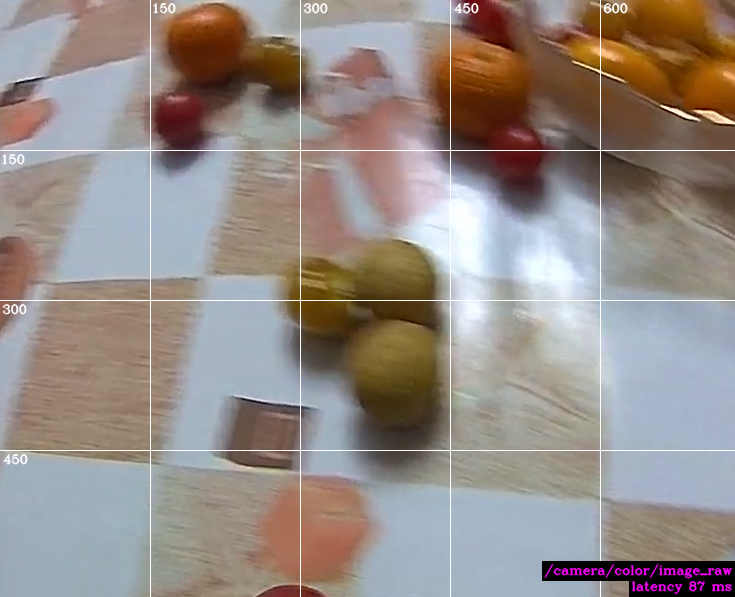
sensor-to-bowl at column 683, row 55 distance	20.9 centimetres.
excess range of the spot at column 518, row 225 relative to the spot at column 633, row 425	3.9 centimetres.
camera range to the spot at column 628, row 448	16.9 centimetres.
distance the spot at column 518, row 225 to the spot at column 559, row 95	4.5 centimetres.
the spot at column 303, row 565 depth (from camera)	16.4 centimetres.
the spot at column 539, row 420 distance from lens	17.6 centimetres.
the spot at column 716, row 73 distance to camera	19.6 centimetres.
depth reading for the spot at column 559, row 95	20.1 centimetres.
